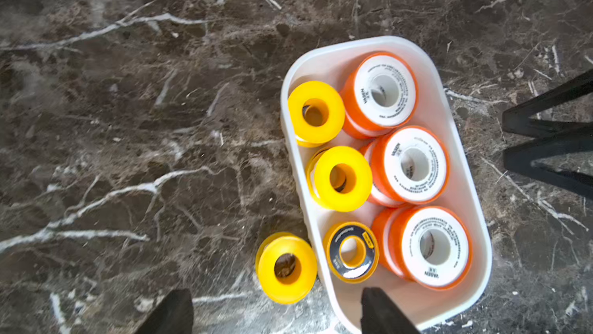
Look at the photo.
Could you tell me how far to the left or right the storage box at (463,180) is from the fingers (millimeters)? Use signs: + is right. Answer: +184
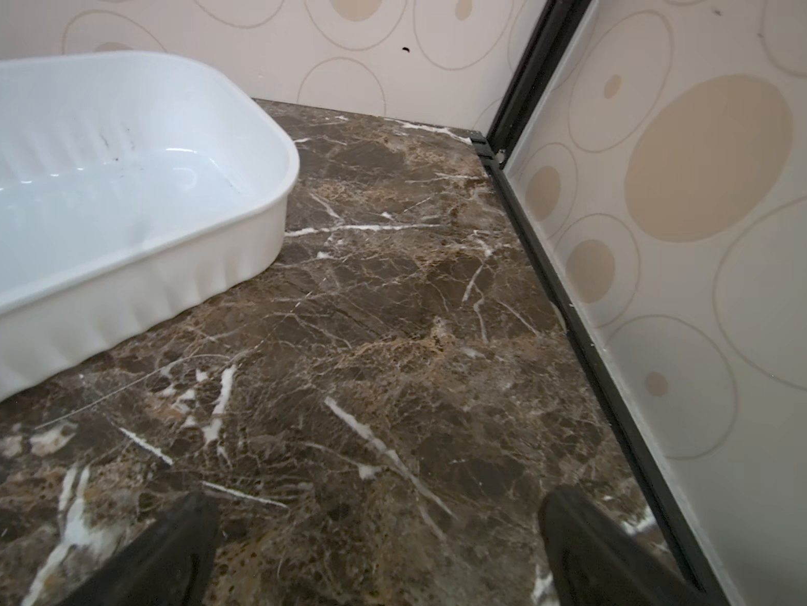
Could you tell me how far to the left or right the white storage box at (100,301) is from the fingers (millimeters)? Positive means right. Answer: -124
